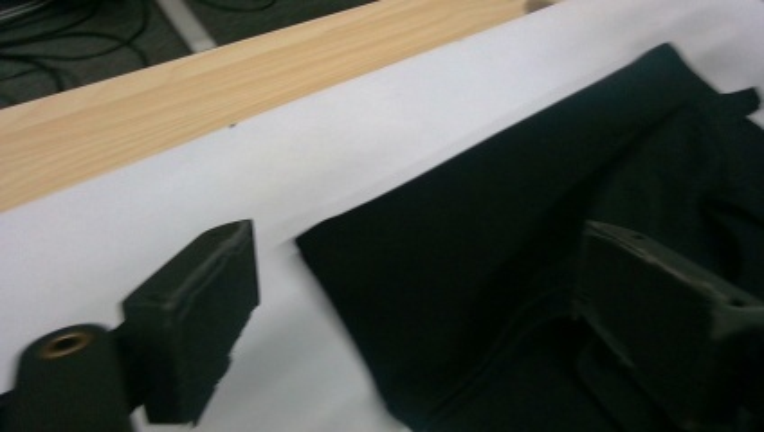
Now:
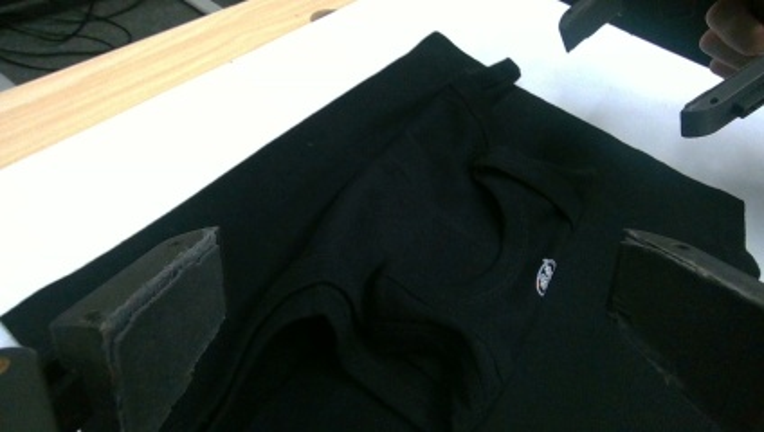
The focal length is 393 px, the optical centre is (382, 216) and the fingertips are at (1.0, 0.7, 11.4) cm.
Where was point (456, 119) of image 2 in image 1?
[691, 144]
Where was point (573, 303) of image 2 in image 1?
out of view
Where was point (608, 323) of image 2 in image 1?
out of view
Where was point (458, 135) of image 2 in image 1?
[693, 162]
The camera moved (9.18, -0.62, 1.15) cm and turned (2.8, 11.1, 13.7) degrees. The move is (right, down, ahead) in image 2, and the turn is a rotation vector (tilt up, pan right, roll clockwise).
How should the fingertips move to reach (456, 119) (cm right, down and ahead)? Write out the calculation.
In image 1: (691, 144)
Lens distortion: small
With the camera's turn undone = (691, 144) rotated by (-2.8, -11.1, -13.7) degrees = (562, 117)
Shift in x = 562 − 456 = 106 px
Pixels from centre = 562 − 382 = 180 px
Depth = (focal length × move right − pixels from centre × move ahead) ÷ shift = (393 × 9.18 − 180 × 1.15) ÷ 106 = (3607.74 − 207) ÷ 106 = 3400.74 ÷ 106 = 32.1 cm
Right of the camera = (x − centre x) × depth ÷ focal length = (456 − 382) × 32.1 ÷ 393 = 6.0 cm
Down from the camera = (y − centre y) × depth ÷ focal length = (119 − 216) × 32.1 ÷ 393 = -7.9 cm
From the fingertips = (right, down, depth) − fingertips = (6.0, -7.9, 32.1) − (1.0, 0.7, 11.4) = (5.0, -8.6, 20.7) cm
Between the fingers? no
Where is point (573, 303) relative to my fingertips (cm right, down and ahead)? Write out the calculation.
In image 1: out of view, so can't triangulate
Depth by eye ≈ 23.4 cm
Right of the camera = (x − centre x) × depth ÷ focal length = (573 − 382) × 23.4 ÷ 393 = 11.4 cm
Down from the camera = (y − centre y) × depth ÷ focal length = (303 − 216) × 23.4 ÷ 393 = 5.2 cm
From the fingertips = (right, down, depth) − fingertips = (11.4, 5.2, 23.4) − (1.0, 0.7, 11.4) = (10.4, 4.5, 12.0) cm
Between the fingers? no
